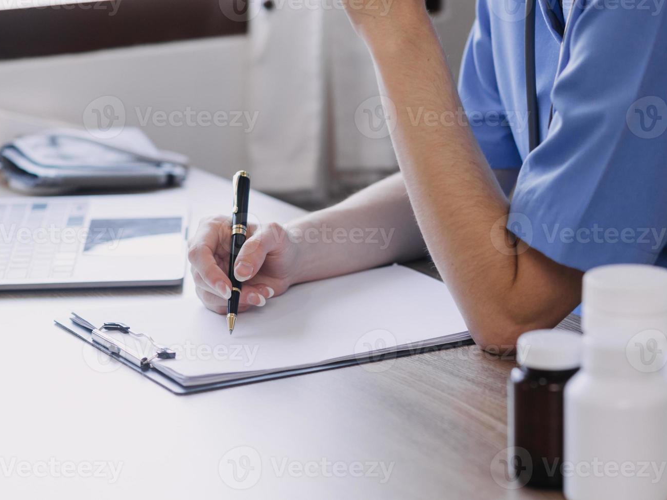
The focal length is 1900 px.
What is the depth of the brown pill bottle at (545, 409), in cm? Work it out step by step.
Edge pixels: (550, 329), (527, 487)
True size ≈ 9.5 cm
Size in the image = √((550 - 527)² + (487 - 329)²) = 160 px
Depth = focal length · true size / size in the image = 1900 · 9.5 / 160 = 112.8 cm
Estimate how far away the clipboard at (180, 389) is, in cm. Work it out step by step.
Edge pixels: (58, 321), (470, 344)
True size ≈ 29.8 cm
Size in the image = √((470 - 58)² + (344 - 321)²) = 413 px
Depth = focal length · true size / size in the image = 1900 · 29.8 / 413 = 137.1 cm
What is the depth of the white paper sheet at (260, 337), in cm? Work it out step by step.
Edge pixels: (111, 337), (448, 290)
True size ≈ 25.3 cm
Size in the image = √((448 - 111)² + (337 - 290)²) = 340 px
Depth = focal length · true size / size in the image = 1900 · 25.3 / 340 = 141.4 cm
